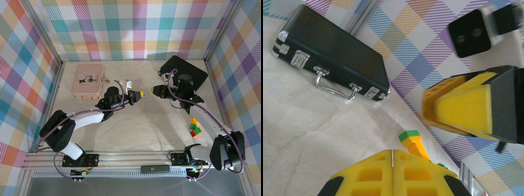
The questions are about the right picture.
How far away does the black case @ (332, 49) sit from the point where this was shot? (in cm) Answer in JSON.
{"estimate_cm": 40}
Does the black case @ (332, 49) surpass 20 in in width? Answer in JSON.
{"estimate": false}
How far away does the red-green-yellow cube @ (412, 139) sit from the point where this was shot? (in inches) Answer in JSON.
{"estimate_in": 18}
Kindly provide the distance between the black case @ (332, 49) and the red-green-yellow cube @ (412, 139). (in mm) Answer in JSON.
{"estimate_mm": 319}
